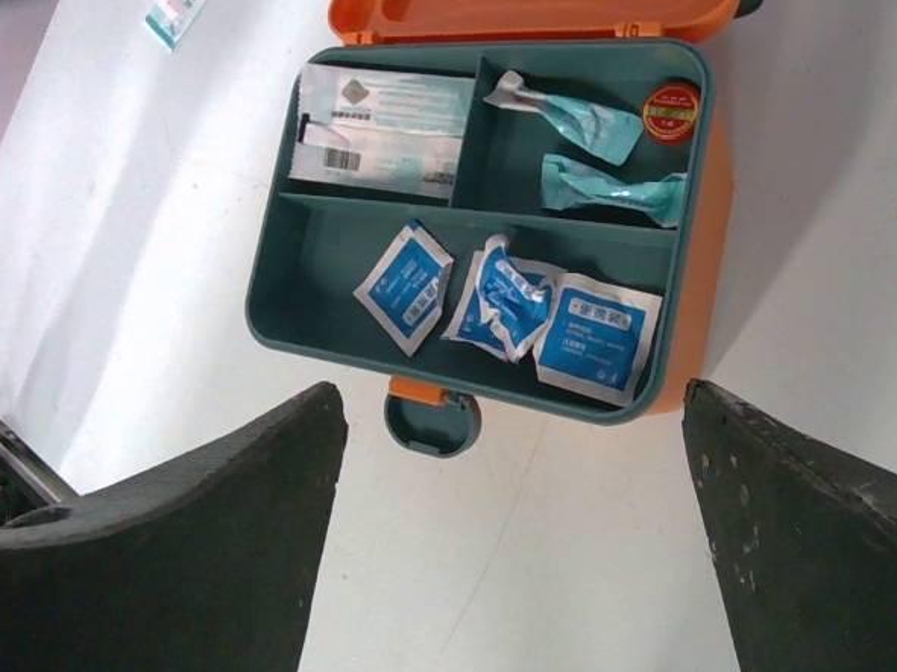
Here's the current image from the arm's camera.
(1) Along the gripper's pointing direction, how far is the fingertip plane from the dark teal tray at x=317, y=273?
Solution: About 15.8 cm, forward only.
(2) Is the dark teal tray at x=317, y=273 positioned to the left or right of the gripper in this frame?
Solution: That's left.
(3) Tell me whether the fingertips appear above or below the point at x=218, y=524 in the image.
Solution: The fingertips appear above the point at x=218, y=524 in the image.
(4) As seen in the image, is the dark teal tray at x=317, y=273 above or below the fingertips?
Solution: In the image, the dark teal tray at x=317, y=273 is above the fingertips.
